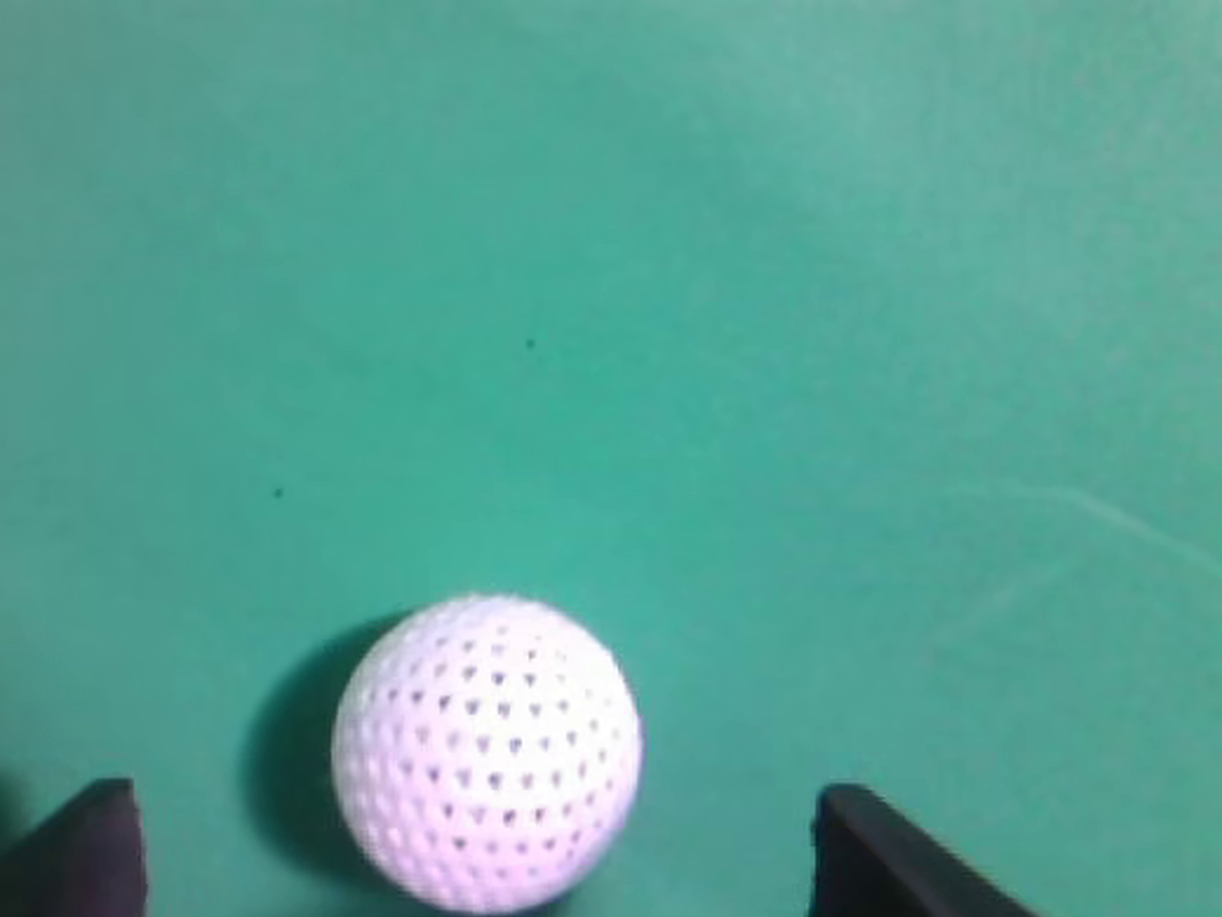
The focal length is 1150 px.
### Say the depth of the ball located at <487, 751>. Use centimetres.
13.5

### Set the gripper width for the ball located at <487, 751>: how wide is it in centimetres?
3.8

